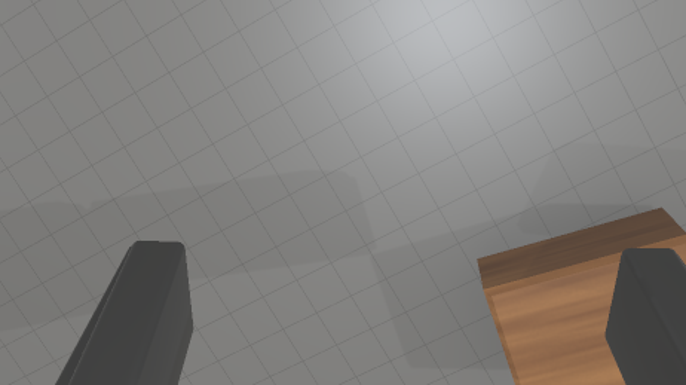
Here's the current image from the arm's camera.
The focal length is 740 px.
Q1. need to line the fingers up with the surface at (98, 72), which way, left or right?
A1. left

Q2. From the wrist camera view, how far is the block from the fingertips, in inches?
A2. 2

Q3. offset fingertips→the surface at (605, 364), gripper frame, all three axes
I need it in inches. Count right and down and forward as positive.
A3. [2, 1, 1]

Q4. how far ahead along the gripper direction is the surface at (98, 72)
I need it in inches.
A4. 2

